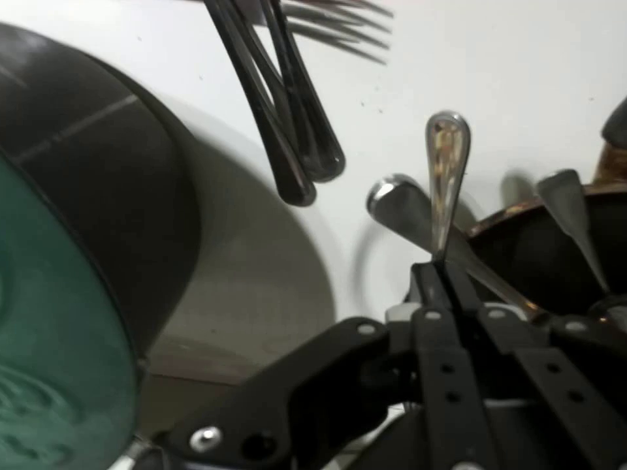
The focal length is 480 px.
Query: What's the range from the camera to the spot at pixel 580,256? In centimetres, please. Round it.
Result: 24cm
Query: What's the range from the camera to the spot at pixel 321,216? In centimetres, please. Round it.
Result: 26cm
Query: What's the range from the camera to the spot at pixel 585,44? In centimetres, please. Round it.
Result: 20cm
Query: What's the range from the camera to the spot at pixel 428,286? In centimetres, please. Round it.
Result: 15cm
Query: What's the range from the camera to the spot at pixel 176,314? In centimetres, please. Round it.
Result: 32cm
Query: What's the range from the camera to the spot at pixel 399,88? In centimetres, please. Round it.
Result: 22cm
